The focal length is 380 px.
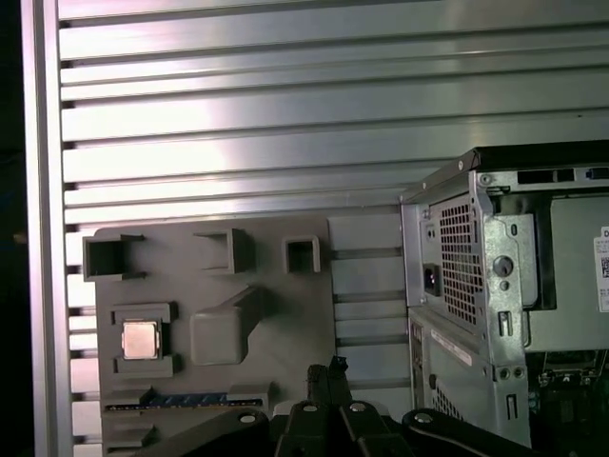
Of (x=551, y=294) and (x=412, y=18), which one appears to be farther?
(x=412, y=18)

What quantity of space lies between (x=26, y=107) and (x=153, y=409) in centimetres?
31.6

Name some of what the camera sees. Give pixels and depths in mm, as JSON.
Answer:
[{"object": "fixture", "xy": [286, 315], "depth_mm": 344}, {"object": "cpu", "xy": [141, 339], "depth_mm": 334}]

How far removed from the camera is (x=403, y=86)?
13.87 inches

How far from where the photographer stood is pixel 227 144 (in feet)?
1.173

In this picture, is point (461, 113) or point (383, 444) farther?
point (461, 113)

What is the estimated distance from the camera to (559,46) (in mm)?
348

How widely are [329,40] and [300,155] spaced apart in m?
0.114

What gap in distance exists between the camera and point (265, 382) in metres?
0.342

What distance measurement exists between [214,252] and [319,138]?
0.144 meters

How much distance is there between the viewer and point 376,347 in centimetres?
34.6

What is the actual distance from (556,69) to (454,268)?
0.786 feet

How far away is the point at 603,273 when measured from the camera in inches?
7.31

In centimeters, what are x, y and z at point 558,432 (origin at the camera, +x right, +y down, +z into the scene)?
(21.8, 17.0, 31.9)

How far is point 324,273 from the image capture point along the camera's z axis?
13.56 inches

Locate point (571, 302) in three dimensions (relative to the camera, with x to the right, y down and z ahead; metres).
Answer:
(0.134, 0.034, 0.186)

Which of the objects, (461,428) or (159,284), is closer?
(461,428)

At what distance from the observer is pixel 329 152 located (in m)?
0.353
